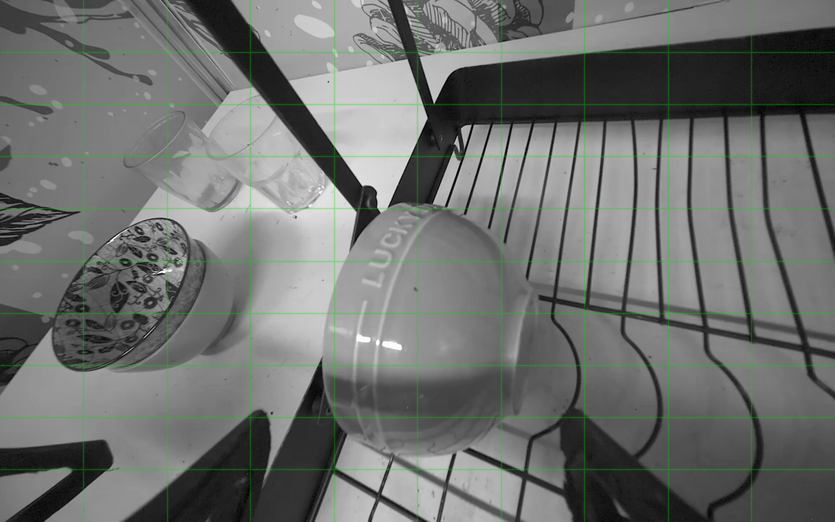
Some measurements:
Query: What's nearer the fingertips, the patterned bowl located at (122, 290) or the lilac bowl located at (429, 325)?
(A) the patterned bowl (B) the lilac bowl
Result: (B) the lilac bowl
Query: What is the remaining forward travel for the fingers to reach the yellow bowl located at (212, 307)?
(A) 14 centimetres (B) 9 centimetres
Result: (A) 14 centimetres
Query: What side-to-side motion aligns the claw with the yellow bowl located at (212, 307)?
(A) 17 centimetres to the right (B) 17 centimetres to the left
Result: (B) 17 centimetres to the left
